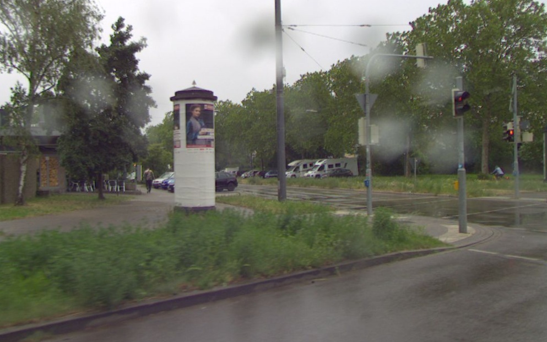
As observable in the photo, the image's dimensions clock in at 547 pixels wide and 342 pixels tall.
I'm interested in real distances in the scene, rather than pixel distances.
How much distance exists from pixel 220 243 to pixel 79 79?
56.4 ft

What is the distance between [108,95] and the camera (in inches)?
917

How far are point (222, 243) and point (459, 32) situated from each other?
4548 centimetres

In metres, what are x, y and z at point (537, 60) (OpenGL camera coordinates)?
(21.15, 8.68, -47.90)

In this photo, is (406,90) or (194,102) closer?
(194,102)

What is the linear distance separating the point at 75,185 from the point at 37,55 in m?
17.5

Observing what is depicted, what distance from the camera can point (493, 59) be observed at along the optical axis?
46.8 metres

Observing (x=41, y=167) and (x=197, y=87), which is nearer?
(x=197, y=87)

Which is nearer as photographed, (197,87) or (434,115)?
(197,87)

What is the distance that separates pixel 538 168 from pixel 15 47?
66.5 meters

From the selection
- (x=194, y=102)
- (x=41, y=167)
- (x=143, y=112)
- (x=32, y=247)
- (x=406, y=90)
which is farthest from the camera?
(x=406, y=90)

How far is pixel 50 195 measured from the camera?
29150 millimetres

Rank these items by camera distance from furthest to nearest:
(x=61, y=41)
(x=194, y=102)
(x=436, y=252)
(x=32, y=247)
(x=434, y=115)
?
(x=434, y=115) → (x=61, y=41) → (x=194, y=102) → (x=436, y=252) → (x=32, y=247)

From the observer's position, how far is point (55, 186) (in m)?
33.9

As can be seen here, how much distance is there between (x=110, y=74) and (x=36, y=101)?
4.30m

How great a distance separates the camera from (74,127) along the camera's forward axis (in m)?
26.4

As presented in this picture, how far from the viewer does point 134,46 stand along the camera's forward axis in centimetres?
2526

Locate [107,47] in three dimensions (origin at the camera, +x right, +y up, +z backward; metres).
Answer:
(-8.23, 5.90, -26.06)

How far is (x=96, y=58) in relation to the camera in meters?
22.7

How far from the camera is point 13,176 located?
2545 centimetres

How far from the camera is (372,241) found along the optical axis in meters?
9.02

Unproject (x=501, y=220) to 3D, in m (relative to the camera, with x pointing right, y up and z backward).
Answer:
(6.11, -1.27, -15.95)

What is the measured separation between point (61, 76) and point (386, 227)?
56.0ft
